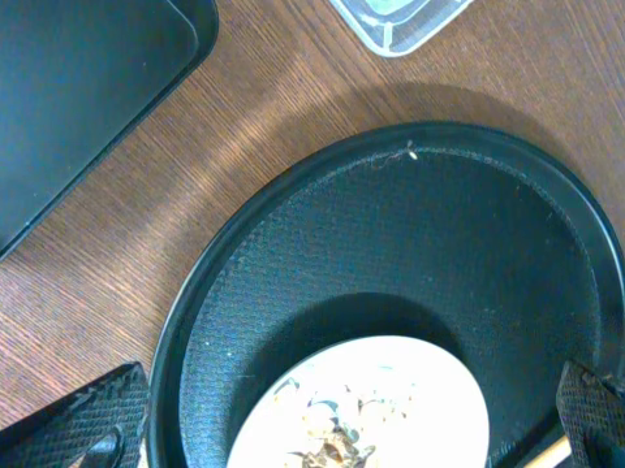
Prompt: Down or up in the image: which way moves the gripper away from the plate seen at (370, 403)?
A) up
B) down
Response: A)

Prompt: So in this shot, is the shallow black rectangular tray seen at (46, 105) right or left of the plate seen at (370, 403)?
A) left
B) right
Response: A)

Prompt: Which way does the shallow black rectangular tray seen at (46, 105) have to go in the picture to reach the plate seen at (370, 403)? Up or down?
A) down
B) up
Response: A)

